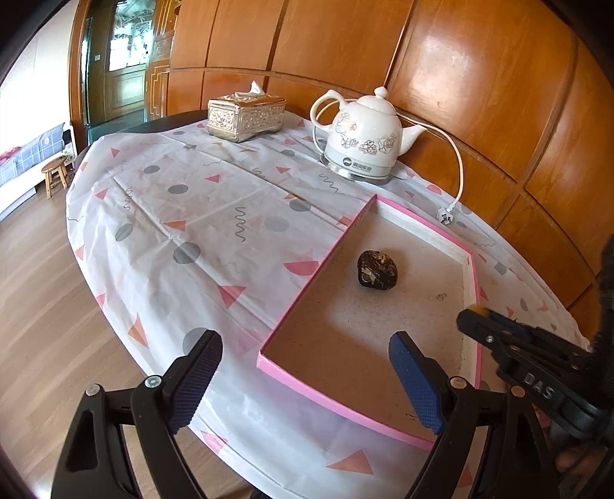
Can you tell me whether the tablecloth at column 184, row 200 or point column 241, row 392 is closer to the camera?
point column 241, row 392

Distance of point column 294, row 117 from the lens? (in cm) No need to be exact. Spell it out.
fifty-eight centimetres

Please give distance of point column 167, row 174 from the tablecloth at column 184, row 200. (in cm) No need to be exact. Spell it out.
ten centimetres

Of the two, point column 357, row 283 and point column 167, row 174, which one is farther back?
point column 167, row 174

